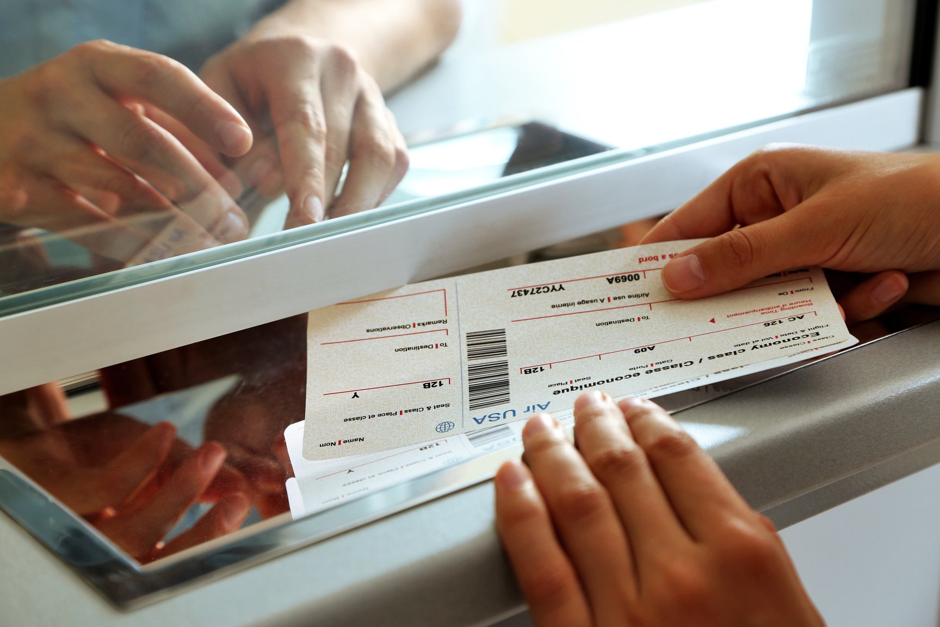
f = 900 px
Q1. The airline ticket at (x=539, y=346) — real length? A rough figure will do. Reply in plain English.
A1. around 0.19 metres

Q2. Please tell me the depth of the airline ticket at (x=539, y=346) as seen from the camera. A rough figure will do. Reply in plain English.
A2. Approximately 0.32 metres.

